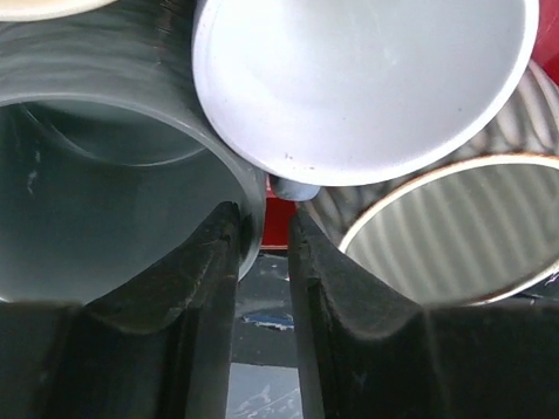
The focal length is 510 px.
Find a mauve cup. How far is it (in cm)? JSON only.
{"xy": [380, 67], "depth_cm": 11.8}
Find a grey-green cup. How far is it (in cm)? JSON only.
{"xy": [69, 166], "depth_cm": 18.1}
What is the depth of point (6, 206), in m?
0.156
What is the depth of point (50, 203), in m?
0.171
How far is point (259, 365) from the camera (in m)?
0.374
